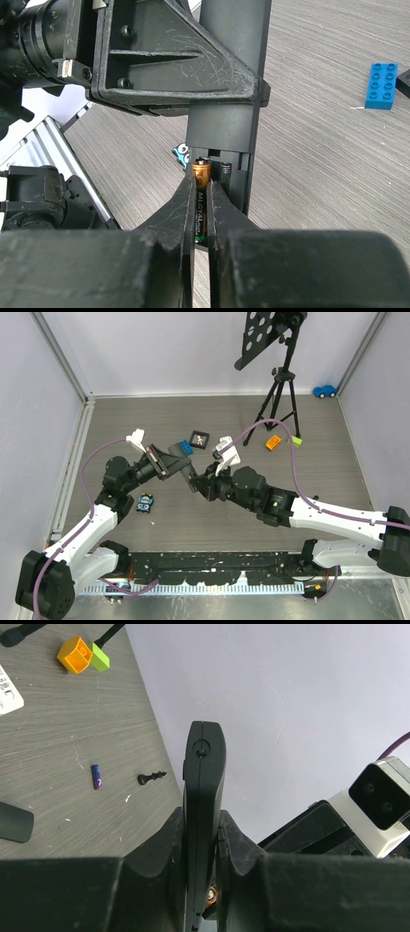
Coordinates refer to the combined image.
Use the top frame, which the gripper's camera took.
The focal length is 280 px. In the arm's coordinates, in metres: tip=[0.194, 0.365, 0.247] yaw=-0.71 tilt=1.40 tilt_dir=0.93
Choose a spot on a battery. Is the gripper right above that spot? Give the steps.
Battery: at (201, 174)
Going straight down, the gripper lands at: (201, 186)
Error right in the image ≈ 0.004 m
Error up in the image ≈ 0.000 m
Image right, in the arm's axes = (cos(yaw), sin(yaw)) = (cos(-0.71), sin(-0.71)) = (0.758, -0.652)
Image up, in the arm's axes = (-sin(yaw), cos(yaw)) = (0.652, 0.758)
Move = error right × image right + error up × image up = 0.004 × (0.758, -0.652) + 0.000 × (0.652, 0.758) = (0.003, -0.003) m
Target = tip + move = (0.194, 0.365) + (0.003, -0.003) = (0.197, 0.362) m
Distance to move = √(0.003² + (-0.003)²) = 0.004 m
Lined up (within 0.02 m)? 0.004 < 0.02, so yes
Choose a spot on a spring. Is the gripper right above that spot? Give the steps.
Spring: at (226, 170)
Going straight down, the gripper lands at: (201, 186)
Error right in the image ≈ 0.015 m
Error up in the image ≈ 0.004 m
Image right, in the arm's axes = (cos(yaw), sin(yaw)) = (cos(-0.71), sin(-0.71)) = (0.758, -0.652)
Image up, in the arm's axes = (-sin(yaw), cos(yaw)) = (0.652, 0.758)
Move = error right × image right + error up × image up = 0.015 × (0.758, -0.652) + 0.004 × (0.652, 0.758) = (0.014, -0.007) m
Target = tip + move = (0.194, 0.365) + (0.014, -0.007) = (0.208, 0.358) m
Distance to move = √(0.014² + (-0.007)²) = 0.016 m
Lined up (within 0.02 m)? 0.016 < 0.02, so yes
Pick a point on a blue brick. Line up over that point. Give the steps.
Blue brick: at (382, 85)
Going straight down, the gripper lands at: (201, 186)
Error right in the image ≈ 0.171 m
Error up in the image ≈ 0.205 m
Image right, in the arm's axes = (cos(yaw), sin(yaw)) = (cos(-0.71), sin(-0.71)) = (0.758, -0.652)
Image up, in the arm's axes = (-sin(yaw), cos(yaw)) = (0.652, 0.758)
Move = error right × image right + error up × image up = 0.171 × (0.758, -0.652) + 0.205 × (0.652, 0.758) = (0.263, 0.044) m
Target = tip + move = (0.194, 0.365) + (0.263, 0.044) = (0.457, 0.409) m
Distance to move = √(0.263² + 0.044²) = 0.267 m
Lined up before the move (within 0.02 m)? 0.267 ≥ 0.02, so no
